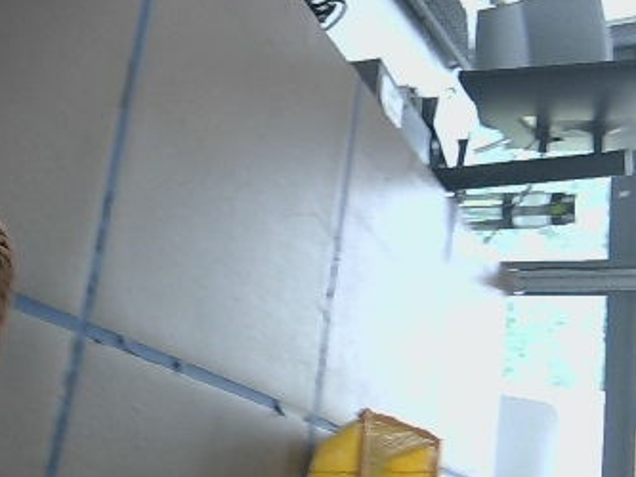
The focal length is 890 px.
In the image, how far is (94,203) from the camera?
59.4cm

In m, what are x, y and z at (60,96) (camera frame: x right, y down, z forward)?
(-0.167, -0.093, 0.566)

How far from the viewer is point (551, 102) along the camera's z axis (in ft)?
4.617

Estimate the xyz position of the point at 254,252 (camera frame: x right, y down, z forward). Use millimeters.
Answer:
(-57, 13, 807)

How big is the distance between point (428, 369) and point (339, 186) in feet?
1.331

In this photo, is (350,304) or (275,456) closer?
(275,456)

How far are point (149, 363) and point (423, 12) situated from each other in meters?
0.992

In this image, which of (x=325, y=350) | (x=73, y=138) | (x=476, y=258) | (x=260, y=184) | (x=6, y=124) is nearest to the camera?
(x=6, y=124)

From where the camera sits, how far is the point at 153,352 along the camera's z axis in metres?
0.655

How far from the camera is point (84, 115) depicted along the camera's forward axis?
58.8 centimetres

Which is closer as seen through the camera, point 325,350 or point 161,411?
point 161,411

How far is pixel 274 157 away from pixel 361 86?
0.854 feet

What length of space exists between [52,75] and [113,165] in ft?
0.272

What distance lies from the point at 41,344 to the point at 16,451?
6.7cm

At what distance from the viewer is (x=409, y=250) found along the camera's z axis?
4.012 ft

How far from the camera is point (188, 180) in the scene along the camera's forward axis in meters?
0.707

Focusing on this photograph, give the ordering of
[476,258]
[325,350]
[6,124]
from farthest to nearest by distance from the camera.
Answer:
1. [476,258]
2. [325,350]
3. [6,124]

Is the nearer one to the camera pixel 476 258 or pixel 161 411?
pixel 161 411

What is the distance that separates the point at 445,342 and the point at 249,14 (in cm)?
71.9

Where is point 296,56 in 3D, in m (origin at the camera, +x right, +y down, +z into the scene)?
(-0.022, -0.185, 0.906)

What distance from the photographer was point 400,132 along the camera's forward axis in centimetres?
119.7

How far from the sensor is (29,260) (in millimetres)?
534

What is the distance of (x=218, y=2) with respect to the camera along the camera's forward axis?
76.0cm
